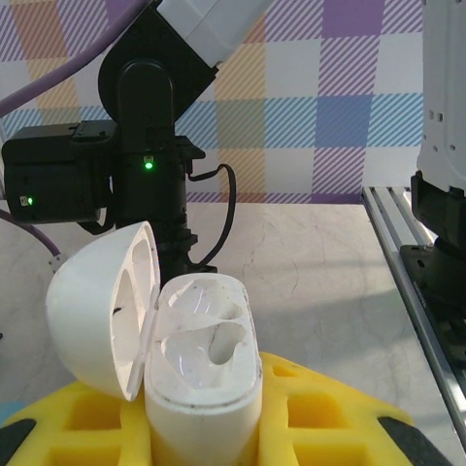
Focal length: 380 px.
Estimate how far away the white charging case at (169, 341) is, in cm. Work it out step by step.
Physical span ≈ 4.4 cm
Endpoints: (81, 249), (256, 433)
Apparent span = √((256 - 81)² + (433 - 249)²) = 254 px
Distance = focal length · physical span / apparent span = 380 · 4.4 / 254 = 6.6 cm
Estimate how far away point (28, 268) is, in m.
0.536
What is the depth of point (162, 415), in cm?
5.8
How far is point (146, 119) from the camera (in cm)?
23.4
